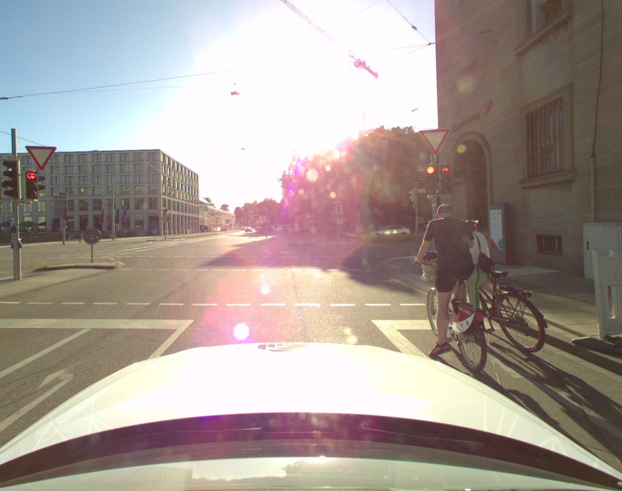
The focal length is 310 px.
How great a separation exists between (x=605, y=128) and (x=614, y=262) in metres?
5.50

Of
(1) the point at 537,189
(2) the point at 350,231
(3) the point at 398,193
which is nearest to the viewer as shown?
(1) the point at 537,189

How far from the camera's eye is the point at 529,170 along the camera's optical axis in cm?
989

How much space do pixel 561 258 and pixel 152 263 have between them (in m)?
14.1

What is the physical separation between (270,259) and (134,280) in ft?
23.6

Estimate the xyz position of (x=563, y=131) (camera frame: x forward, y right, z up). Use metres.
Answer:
(8.63, 6.49, 2.97)

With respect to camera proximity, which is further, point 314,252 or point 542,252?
point 314,252

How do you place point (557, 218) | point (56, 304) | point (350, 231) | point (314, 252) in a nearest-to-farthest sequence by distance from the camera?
point (56, 304) → point (557, 218) → point (314, 252) → point (350, 231)

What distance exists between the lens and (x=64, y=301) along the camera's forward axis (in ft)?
20.5

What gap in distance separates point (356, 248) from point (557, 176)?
1272cm

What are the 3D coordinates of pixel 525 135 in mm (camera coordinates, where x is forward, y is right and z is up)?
(9888, 6381, 3311)

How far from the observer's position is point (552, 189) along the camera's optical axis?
30.1 ft

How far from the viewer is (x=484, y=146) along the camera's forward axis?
462 inches

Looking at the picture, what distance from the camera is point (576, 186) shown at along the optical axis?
8.49m

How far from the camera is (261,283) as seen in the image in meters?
8.67

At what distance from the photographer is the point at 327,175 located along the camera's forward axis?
46.9 m

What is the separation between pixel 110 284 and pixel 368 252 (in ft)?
44.8

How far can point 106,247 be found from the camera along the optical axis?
2560cm

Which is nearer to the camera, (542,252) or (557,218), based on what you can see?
(557,218)

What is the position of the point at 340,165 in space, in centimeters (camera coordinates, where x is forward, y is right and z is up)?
(4405, 395, 1133)

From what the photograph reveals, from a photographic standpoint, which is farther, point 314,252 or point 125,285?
point 314,252

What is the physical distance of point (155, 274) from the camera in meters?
9.84

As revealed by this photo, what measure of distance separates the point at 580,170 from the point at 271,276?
854 cm
